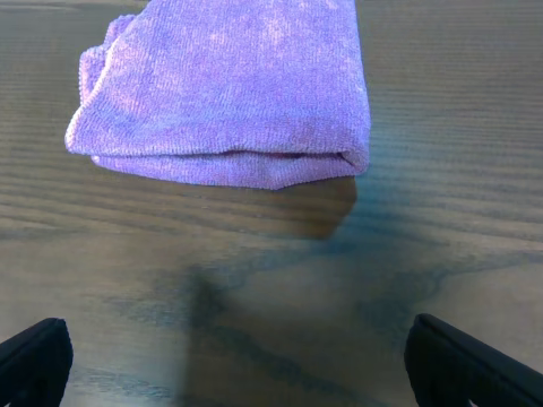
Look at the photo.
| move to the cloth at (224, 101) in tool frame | left 3 mm, up 38 mm, forward 116 mm |
